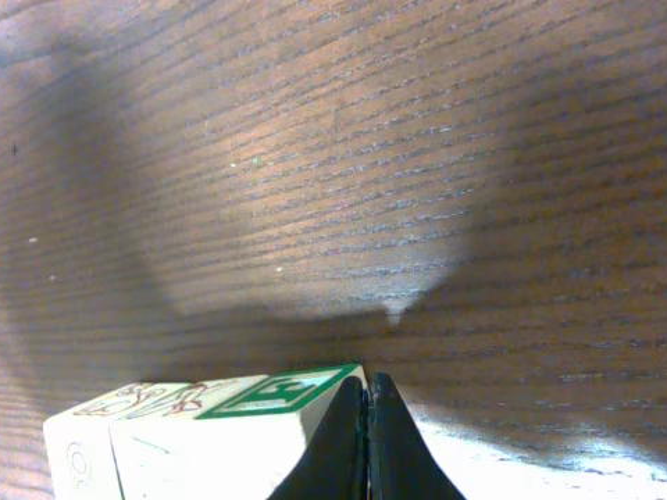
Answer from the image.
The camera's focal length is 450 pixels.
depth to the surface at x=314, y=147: 11.1cm.
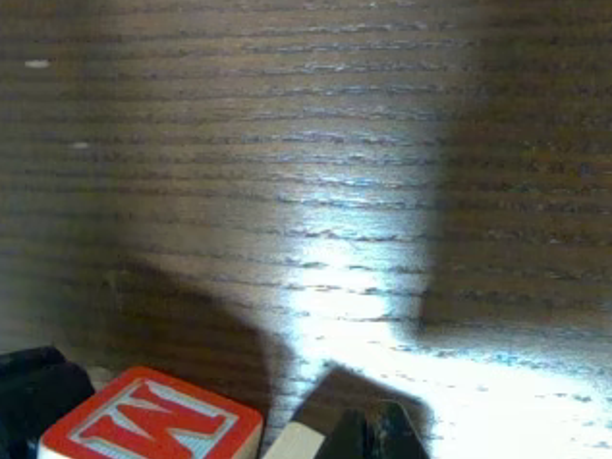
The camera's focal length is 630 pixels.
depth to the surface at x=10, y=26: 12.5cm.
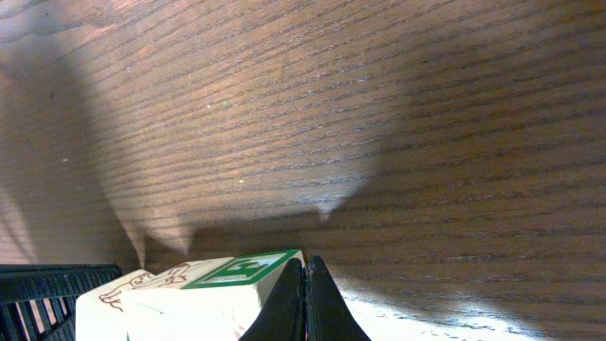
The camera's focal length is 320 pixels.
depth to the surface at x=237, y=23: 11.2cm.
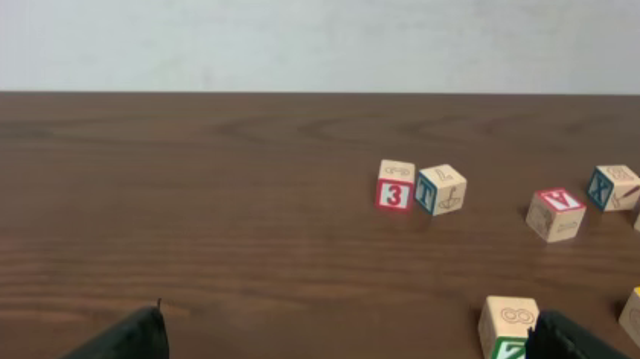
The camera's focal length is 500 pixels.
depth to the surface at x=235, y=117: 54.3cm.
